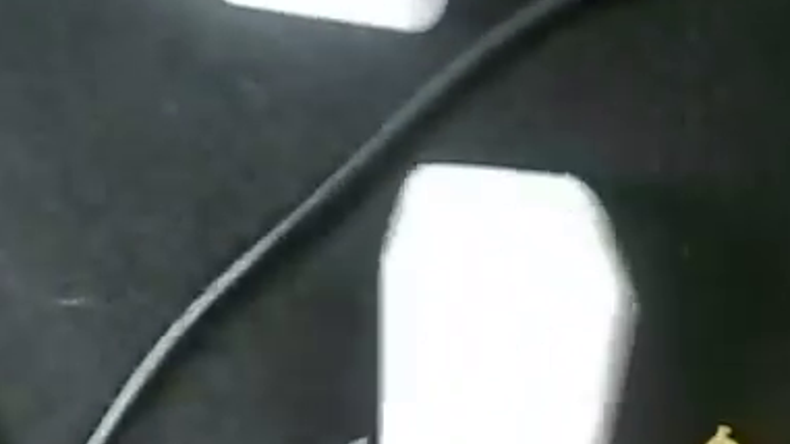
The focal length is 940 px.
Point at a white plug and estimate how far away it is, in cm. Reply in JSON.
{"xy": [506, 303], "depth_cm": 8.3}
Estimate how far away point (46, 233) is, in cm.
12.7
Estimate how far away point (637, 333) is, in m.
0.117
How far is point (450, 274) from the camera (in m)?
0.083
